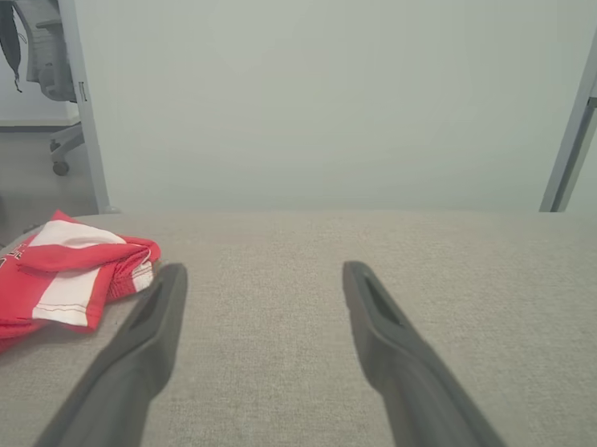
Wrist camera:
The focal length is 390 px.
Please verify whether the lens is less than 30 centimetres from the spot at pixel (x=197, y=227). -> No.
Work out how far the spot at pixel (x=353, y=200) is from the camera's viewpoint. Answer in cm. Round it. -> About 89 centimetres from the camera.
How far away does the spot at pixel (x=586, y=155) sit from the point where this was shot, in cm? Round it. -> 87 centimetres.
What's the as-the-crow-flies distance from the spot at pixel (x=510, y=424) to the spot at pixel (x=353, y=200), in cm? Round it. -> Somewhere around 67 centimetres.
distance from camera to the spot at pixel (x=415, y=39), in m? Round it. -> Its depth is about 0.76 metres.
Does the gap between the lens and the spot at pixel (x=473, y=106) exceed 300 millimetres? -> Yes.
